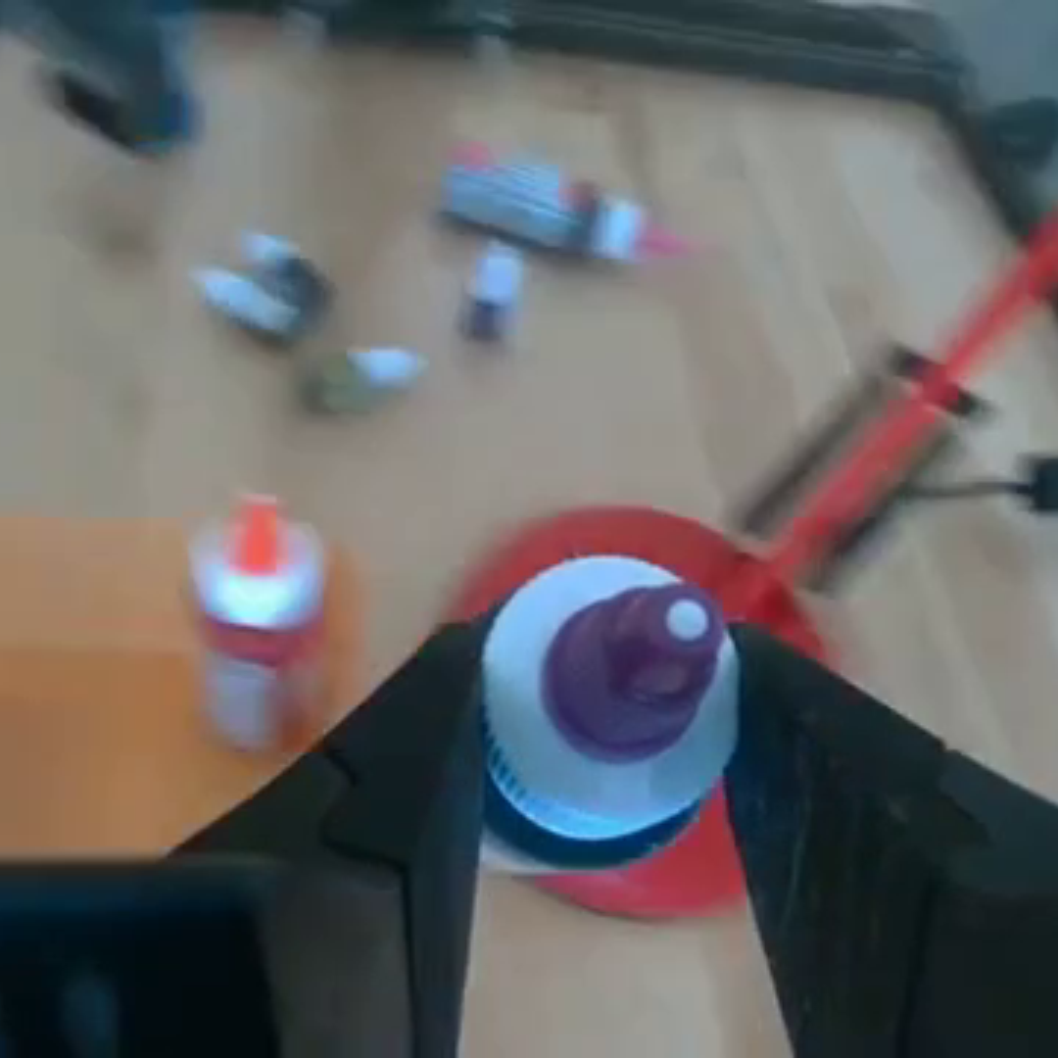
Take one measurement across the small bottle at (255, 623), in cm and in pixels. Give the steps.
Actual size ≈ 3.0 cm
Opposite edges: (204, 628), (318, 618)
Apparent size = sqrt((318 - 204)^2 + (628 - 618)^2) = 114 px
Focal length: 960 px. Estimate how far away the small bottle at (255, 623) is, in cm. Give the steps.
Depth = focal length * actual size / apparent size = 960 * 3.0 / 114 = 25.3 cm
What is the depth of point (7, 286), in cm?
39.2
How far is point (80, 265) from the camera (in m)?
0.406
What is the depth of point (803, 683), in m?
0.089
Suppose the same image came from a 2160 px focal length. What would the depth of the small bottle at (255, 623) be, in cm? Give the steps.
Depth = focal length * actual size / apparent size = 2160 * 3.0 / 114 = 56.8 cm
